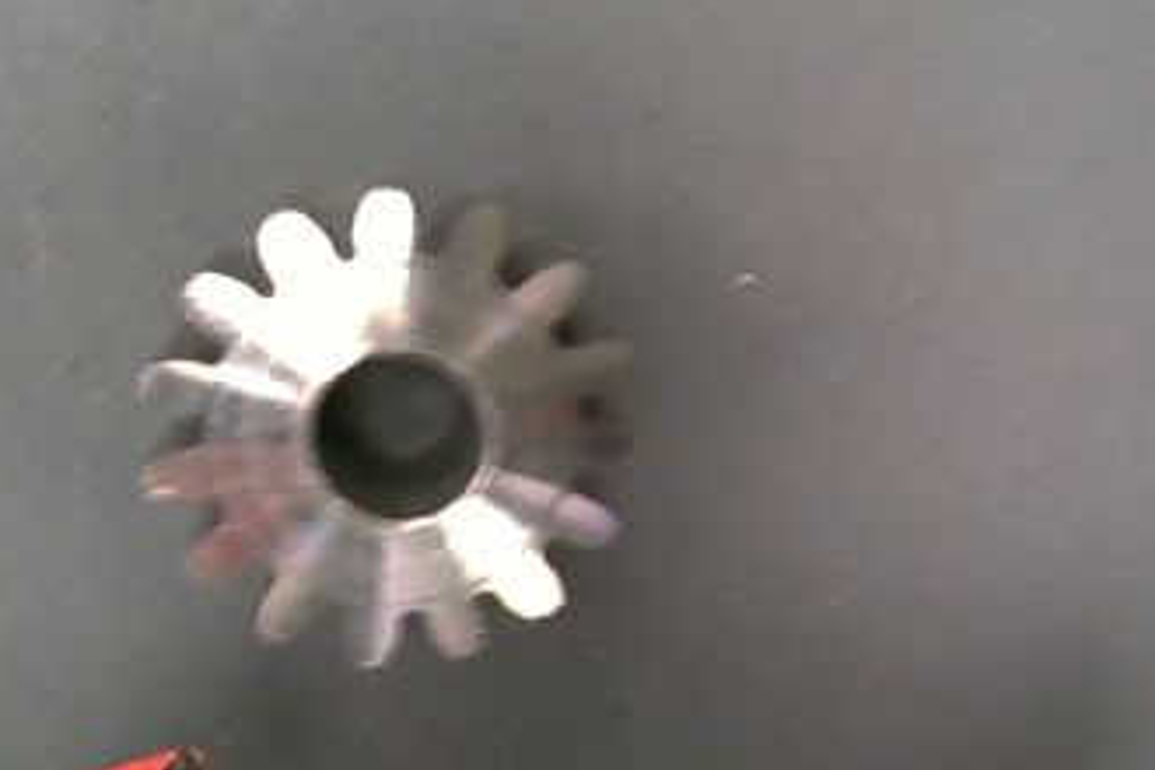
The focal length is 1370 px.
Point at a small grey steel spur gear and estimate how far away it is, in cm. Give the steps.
Position in the image: (400, 439)
Endpoints: (366, 663), (396, 191)
Span in the image = sqrt((396 - 366)^2 + (663 - 191)^2) = 473 px
Real span ≈ 4.4 cm
Depth = focal length * real span / span in the image = 1370 * 4.4 / 473 = 12.7 cm
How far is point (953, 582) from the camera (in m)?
0.171
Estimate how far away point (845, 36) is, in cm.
14.8
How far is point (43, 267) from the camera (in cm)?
13.1
